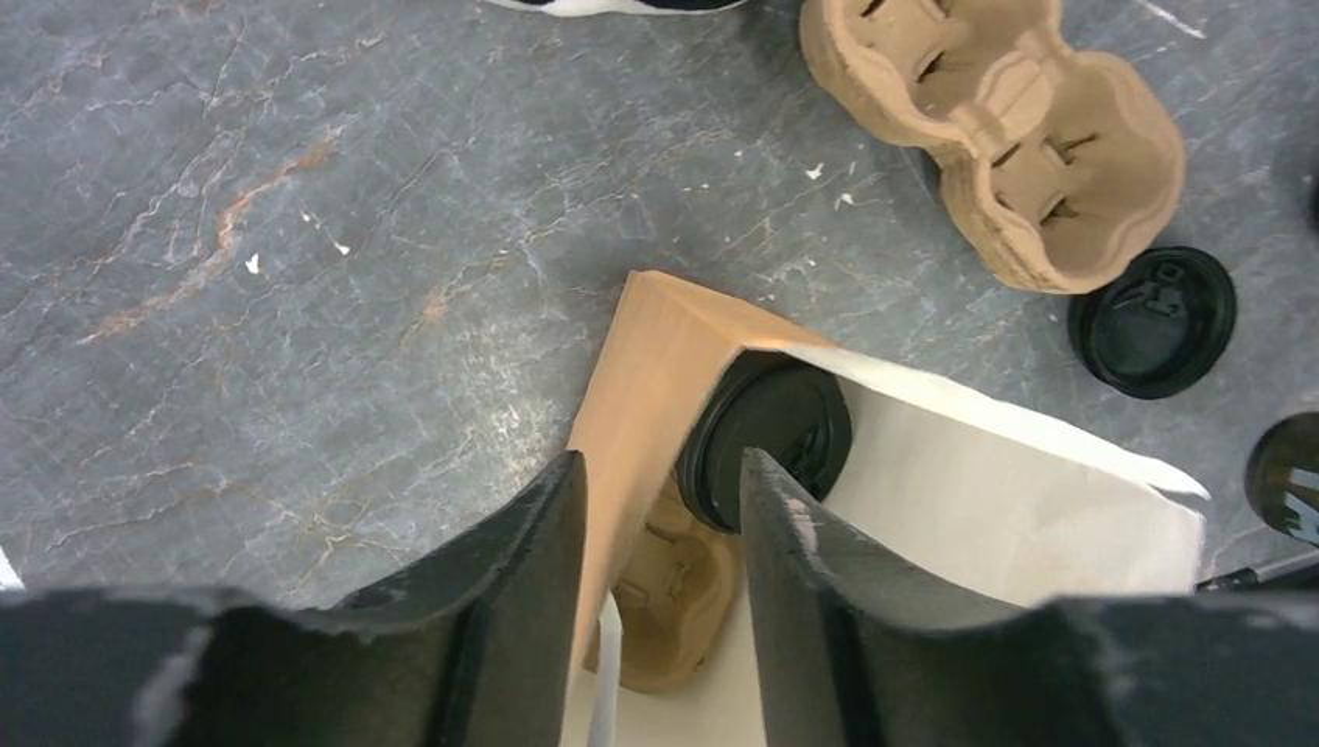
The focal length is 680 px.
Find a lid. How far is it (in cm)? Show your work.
Position in the image: (1151, 326)
Edge pixels: (1089, 369), (1229, 279)
Size in pixels = sqrt((1229 - 1089)^2 + (369 - 279)^2) = 166 px
Physical size: about 9.5 cm
Depth = focal length * physical size / size in pixels = 680 * 9.5 / 166 = 38.9 cm
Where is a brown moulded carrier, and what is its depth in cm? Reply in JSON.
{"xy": [1036, 117], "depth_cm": 32.7}
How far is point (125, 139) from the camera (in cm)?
34.0
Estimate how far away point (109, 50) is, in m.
0.332
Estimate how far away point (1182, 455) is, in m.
0.460
